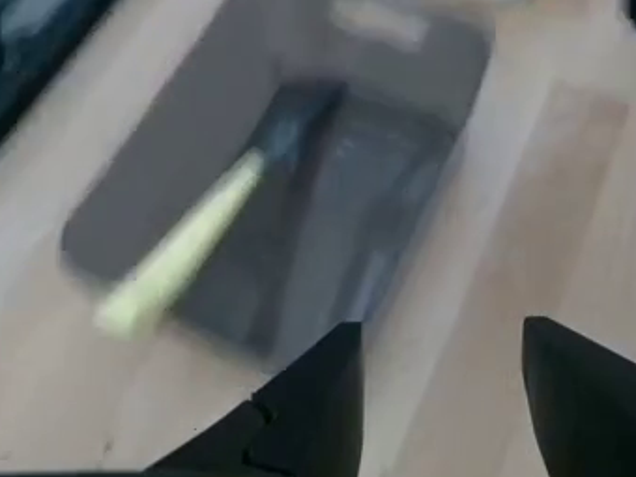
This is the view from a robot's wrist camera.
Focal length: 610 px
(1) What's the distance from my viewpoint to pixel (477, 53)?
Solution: 306 millimetres
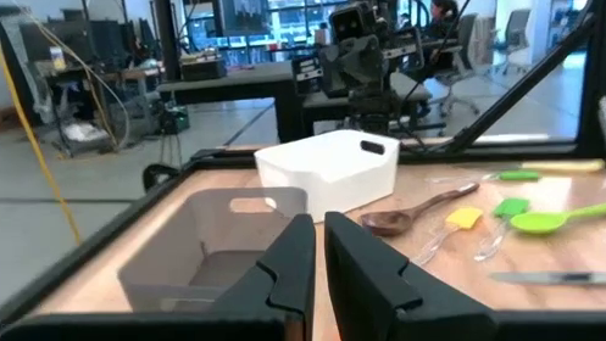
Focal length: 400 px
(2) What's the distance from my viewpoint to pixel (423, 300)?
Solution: 62 millimetres
